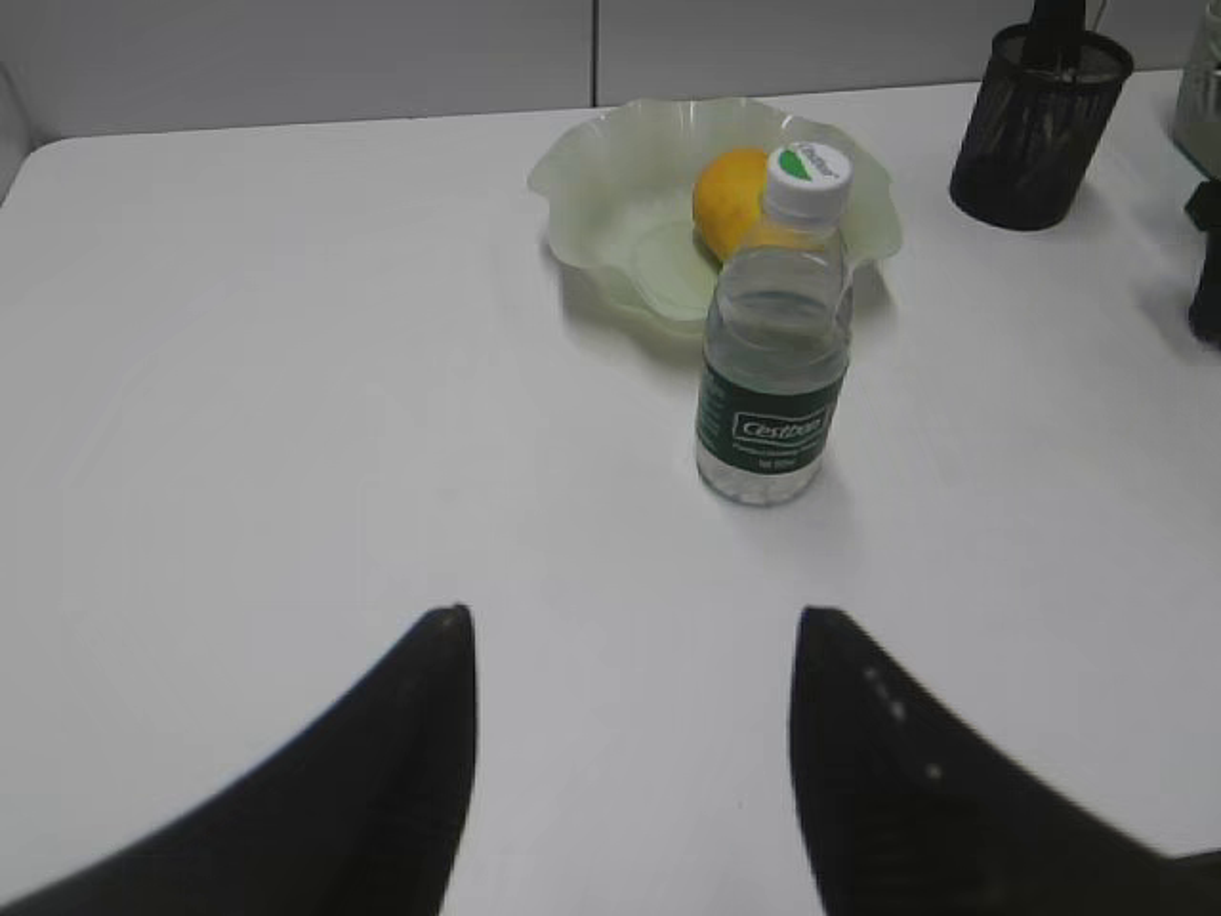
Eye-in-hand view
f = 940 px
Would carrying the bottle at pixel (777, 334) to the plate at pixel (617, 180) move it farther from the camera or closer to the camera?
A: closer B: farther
B
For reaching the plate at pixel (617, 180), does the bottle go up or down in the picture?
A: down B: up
B
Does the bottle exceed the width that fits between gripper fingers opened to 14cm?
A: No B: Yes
A
